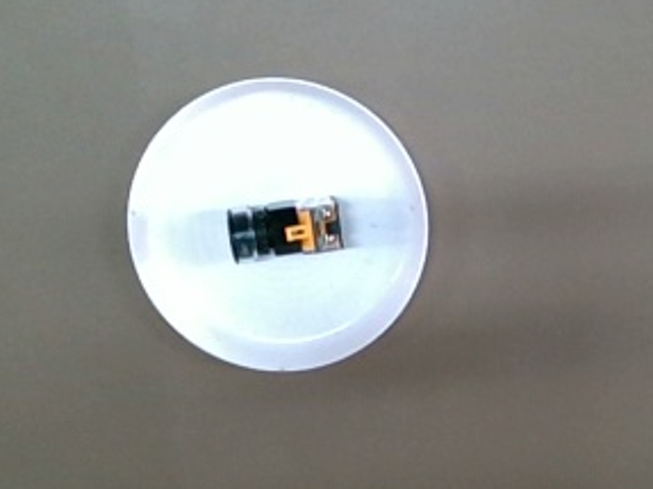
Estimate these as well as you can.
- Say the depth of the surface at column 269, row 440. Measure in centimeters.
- ~60.0 centimeters
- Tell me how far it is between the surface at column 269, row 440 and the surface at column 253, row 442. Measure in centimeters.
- ~1.1 centimeters
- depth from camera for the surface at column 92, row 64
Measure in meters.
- ~0.554 meters
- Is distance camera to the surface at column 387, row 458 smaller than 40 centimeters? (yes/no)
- no
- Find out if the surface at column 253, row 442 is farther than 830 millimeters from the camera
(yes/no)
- no
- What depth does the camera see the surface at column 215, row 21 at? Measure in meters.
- ~0.543 meters
